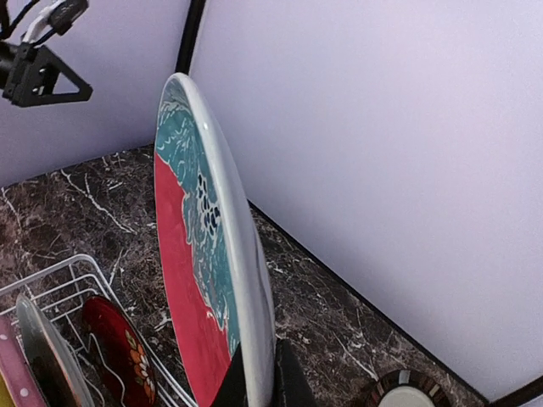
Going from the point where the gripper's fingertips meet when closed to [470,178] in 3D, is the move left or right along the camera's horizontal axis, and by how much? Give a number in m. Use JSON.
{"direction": "right", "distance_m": 0.342}

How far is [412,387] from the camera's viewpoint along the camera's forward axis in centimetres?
41.6

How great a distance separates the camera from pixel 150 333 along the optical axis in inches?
15.52

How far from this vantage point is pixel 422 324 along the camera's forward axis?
0.53 metres

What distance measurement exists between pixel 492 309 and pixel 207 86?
844 millimetres

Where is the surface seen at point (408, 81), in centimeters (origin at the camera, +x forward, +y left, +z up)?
(41.7, -24.3, 20.5)

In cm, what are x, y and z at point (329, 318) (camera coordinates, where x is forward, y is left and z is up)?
(51.9, -12.6, -21.9)

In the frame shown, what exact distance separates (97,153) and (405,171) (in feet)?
2.48

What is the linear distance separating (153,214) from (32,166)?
36.1cm

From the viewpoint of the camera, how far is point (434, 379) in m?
0.45

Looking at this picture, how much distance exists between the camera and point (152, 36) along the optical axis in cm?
61.8

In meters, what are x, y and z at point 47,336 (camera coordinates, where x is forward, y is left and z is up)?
(0.177, 0.180, -0.110)

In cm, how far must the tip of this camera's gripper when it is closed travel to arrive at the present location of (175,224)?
14.6

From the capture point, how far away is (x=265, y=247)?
0.61m

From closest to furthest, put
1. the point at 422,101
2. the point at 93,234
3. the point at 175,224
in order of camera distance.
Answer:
the point at 175,224 < the point at 422,101 < the point at 93,234

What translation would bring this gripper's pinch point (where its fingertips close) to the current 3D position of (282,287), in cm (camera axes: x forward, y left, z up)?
(45.3, -3.7, -10.9)

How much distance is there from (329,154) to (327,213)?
0.13m

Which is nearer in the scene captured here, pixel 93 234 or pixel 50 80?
pixel 50 80

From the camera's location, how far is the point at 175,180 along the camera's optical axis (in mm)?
198

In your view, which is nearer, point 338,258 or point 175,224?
point 175,224

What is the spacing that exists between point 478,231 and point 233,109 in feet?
1.96

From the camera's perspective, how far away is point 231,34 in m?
0.62

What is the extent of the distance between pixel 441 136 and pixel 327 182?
0.25 m

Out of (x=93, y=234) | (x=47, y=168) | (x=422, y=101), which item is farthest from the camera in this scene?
(x=47, y=168)

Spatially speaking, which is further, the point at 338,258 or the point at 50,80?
the point at 338,258

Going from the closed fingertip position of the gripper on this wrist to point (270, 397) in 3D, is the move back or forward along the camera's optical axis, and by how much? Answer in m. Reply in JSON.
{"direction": "back", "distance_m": 0.028}

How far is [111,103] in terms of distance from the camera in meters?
0.65
